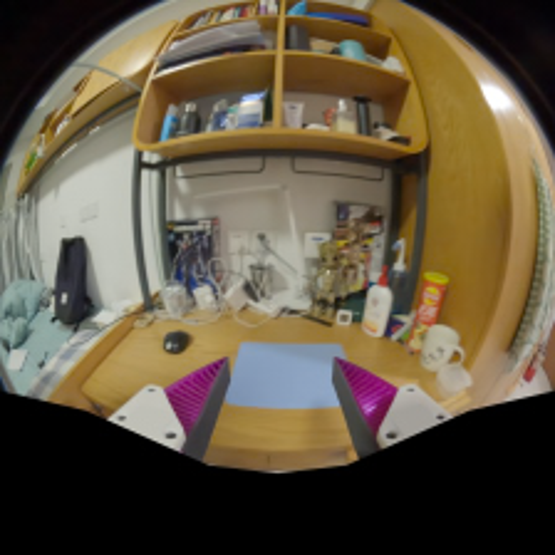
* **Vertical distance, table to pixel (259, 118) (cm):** 58.6
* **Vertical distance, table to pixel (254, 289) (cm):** 8.4
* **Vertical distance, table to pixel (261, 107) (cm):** 62.2
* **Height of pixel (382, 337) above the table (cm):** 0.0
